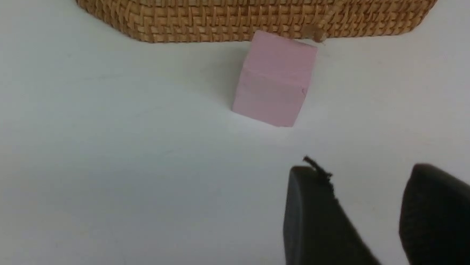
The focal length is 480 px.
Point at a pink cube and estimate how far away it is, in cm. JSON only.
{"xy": [274, 81], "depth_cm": 24.4}
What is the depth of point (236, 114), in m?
0.269
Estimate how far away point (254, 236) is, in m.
0.219
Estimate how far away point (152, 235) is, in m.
0.215
